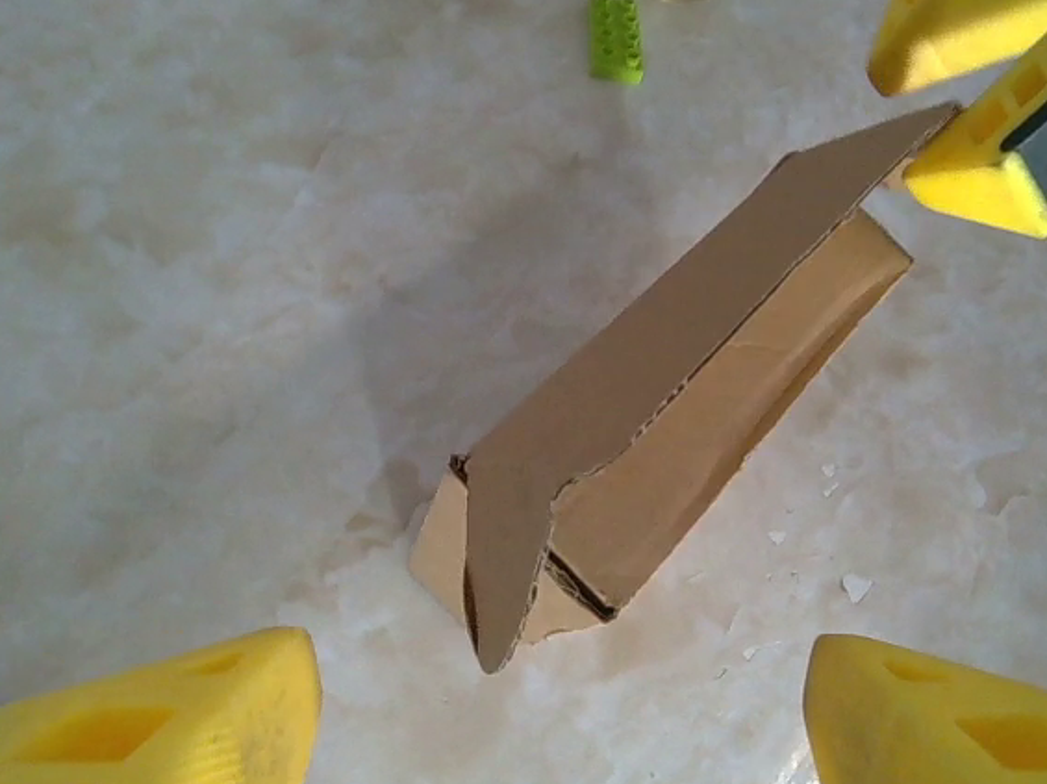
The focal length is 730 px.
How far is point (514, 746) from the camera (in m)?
0.284
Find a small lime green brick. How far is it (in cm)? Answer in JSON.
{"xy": [616, 49], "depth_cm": 44.1}
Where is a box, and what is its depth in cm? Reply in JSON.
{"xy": [768, 286], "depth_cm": 16.6}
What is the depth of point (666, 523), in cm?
18.2
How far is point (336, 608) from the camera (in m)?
0.292
